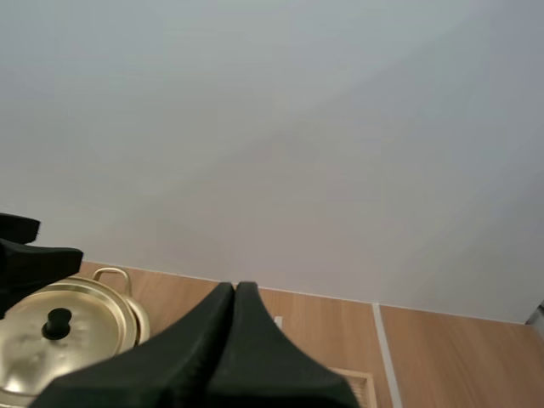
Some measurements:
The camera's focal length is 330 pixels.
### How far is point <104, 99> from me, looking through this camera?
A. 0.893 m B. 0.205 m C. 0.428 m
C

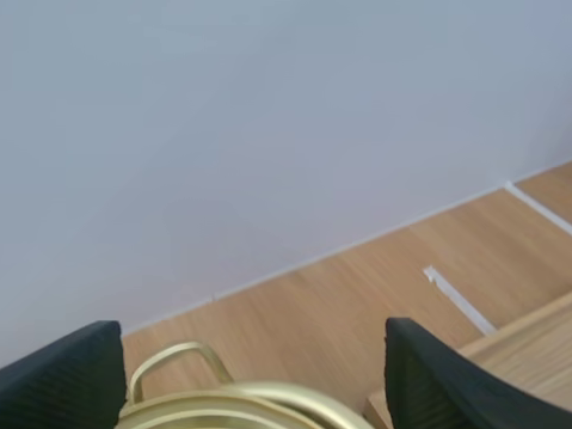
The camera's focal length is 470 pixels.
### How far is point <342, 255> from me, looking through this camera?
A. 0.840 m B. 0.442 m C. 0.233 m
B

